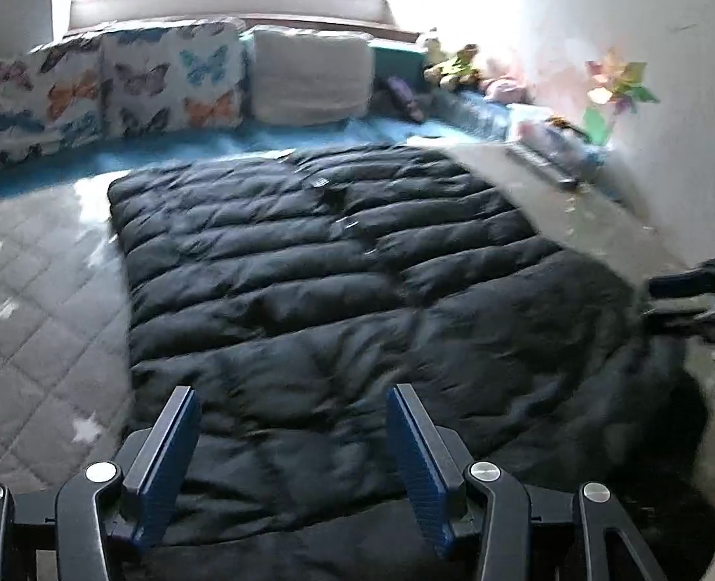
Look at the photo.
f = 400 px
Distance of pixel (236, 60) from the lens?
[A] 59.8 inches
[B] 90.4 inches
A
As seen in the photo, which lies farther from the camera: pixel (277, 270) or pixel (491, 419)?
[A] pixel (491, 419)
[B] pixel (277, 270)
B
At what distance from the camera does pixel (22, 273) appear?
[A] 11.3 inches
[B] 24.2 inches
A
How much is the distance from pixel (491, 419) to pixel (277, 270)?
[A] 7.2 inches
[B] 21.2 inches
[C] 12.3 inches
[D] 36.4 inches
A
What's the depth of pixel (289, 530) in this frame?
[A] 10.1 inches
[B] 5.9 inches
B
